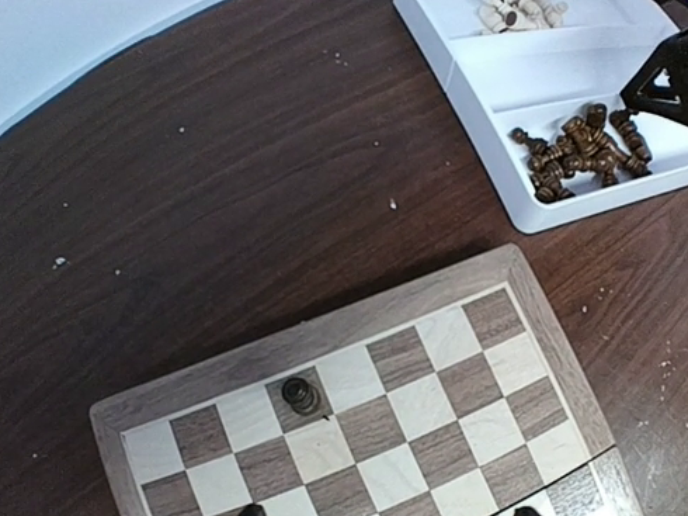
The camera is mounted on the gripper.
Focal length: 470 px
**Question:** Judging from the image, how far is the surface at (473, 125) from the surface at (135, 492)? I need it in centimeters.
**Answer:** 33.3 cm.

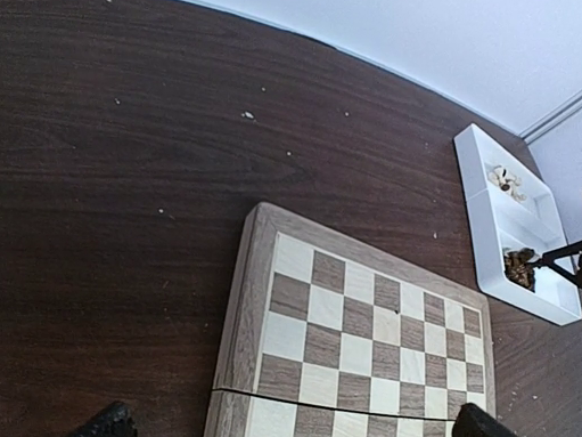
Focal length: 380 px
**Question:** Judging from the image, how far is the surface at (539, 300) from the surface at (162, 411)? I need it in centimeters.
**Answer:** 48.1 cm.

